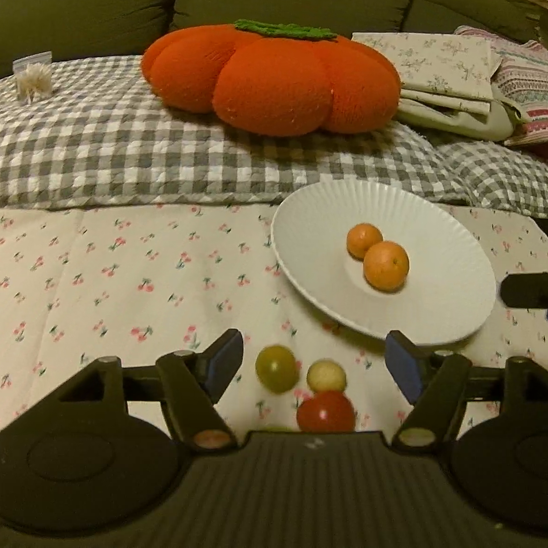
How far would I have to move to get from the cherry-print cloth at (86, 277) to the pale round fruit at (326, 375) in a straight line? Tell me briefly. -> Just about 21.9 cm.
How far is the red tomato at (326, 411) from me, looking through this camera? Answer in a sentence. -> It's about 19.4 cm away.
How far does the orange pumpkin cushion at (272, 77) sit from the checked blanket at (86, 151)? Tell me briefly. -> Around 21.8 cm, point to point.
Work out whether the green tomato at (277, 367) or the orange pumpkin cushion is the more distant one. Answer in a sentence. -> It would be the orange pumpkin cushion.
